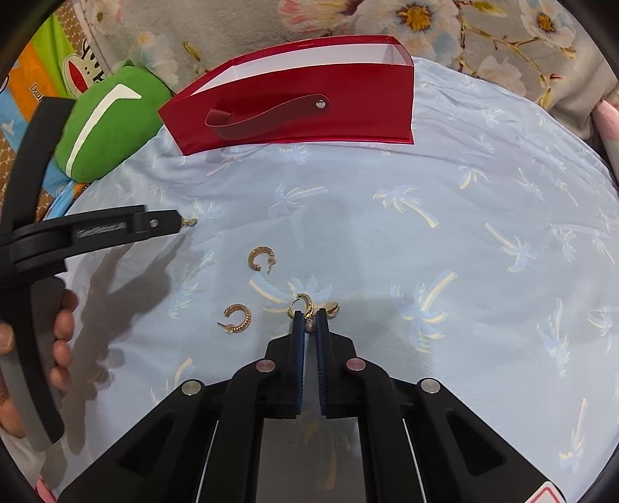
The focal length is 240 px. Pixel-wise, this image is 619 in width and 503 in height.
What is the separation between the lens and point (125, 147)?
393 millimetres

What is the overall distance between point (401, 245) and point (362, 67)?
0.170 m

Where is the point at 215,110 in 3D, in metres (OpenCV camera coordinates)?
(-0.111, -0.173, 0.223)

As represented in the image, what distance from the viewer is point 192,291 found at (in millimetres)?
153

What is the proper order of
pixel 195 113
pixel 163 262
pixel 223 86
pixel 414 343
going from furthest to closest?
pixel 195 113
pixel 223 86
pixel 163 262
pixel 414 343

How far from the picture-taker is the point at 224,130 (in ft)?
0.728

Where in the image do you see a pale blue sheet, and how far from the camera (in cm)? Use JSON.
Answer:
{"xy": [387, 248], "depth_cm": 15.2}

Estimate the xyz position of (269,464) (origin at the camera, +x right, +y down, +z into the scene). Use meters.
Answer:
(-0.020, 0.100, 0.085)

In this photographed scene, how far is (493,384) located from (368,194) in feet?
0.534

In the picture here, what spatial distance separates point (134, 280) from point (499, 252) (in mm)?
295

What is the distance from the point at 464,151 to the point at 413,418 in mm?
273

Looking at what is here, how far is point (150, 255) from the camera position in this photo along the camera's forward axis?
185 mm

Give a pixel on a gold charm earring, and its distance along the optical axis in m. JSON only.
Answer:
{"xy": [310, 305], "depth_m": 0.136}

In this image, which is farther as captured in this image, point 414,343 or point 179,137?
point 179,137

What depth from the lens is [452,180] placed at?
18.5 cm

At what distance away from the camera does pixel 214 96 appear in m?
0.215

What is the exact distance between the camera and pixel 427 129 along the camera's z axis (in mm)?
245

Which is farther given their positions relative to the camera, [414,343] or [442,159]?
[442,159]

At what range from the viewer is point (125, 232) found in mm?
98
